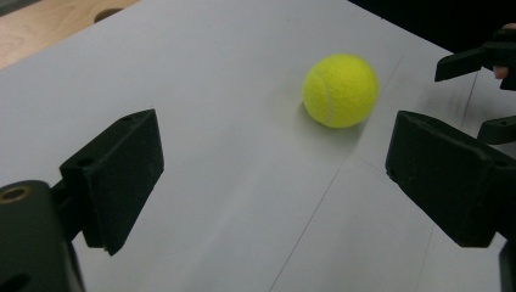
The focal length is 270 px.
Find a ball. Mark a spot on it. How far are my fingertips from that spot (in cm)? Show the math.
Where the fingertips would meet: pixel (269, 134), depth ≈ 10.8 cm
Ball: pixel (340, 90), depth ≈ 21.6 cm
Forward = object depth − fingertip depth = 21.6 − 10.8 = 10.8 cm
Right of the fingertips ≈ 6.3 cm
Down from the fingertips ≈ -4.1 cm
Distance = √(forward² + right² + down²) = √(10.8² + 6.3² + (-4.1)²) = 13.2 cm
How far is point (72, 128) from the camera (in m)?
0.220
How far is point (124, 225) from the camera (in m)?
0.074
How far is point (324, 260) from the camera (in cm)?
19.8
